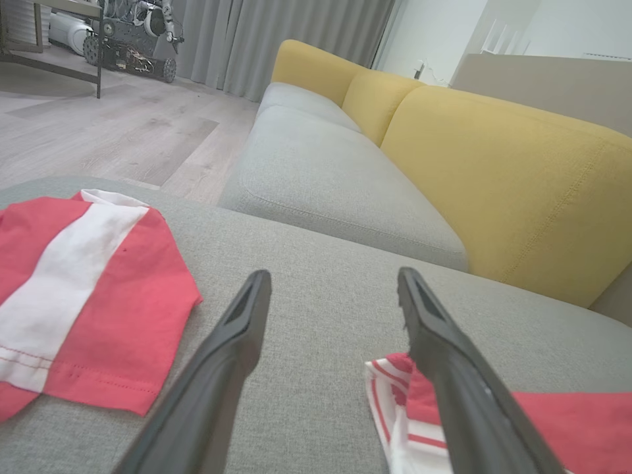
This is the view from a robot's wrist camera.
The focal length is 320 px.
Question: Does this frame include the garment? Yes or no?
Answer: Yes

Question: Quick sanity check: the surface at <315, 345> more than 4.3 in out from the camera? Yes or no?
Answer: Yes

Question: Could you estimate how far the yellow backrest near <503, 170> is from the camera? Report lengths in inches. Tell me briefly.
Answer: Roughly 29.4 in from the viewpoint.

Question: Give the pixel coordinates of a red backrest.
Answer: This photo doesn't show any red backrest.

